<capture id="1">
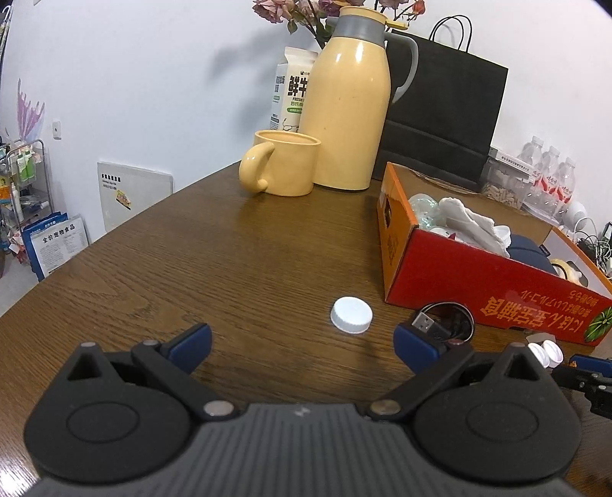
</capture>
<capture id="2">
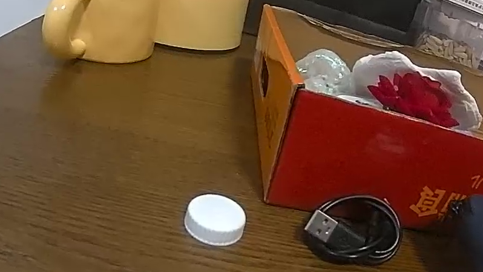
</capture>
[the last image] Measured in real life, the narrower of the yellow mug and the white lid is the white lid.
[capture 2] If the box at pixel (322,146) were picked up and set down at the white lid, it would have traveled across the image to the left.
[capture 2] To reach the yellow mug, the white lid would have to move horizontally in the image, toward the left.
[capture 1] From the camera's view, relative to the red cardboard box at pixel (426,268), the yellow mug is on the left.
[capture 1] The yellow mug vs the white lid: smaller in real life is the white lid.
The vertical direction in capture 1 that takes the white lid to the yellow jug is up.
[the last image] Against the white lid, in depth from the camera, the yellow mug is farther.
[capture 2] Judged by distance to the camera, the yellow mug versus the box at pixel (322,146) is farther.
